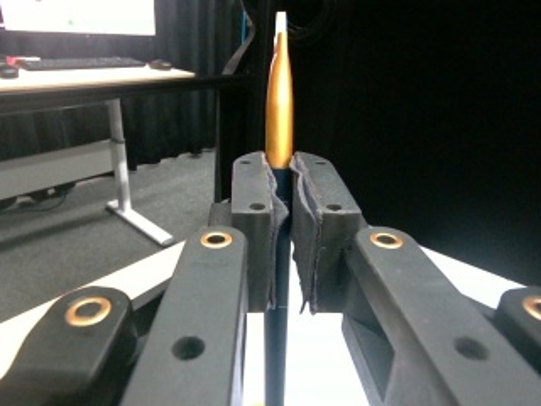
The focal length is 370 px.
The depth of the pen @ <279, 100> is 10.5 cm.
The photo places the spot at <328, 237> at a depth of 8.4 cm.
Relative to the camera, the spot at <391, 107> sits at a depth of 90.6 cm.
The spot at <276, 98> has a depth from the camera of 10.5 cm.
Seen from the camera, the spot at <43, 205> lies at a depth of 185.7 cm.
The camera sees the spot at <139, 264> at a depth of 44.9 cm.
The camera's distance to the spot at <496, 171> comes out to 78.8 cm.
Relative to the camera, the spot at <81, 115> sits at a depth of 185.6 cm.
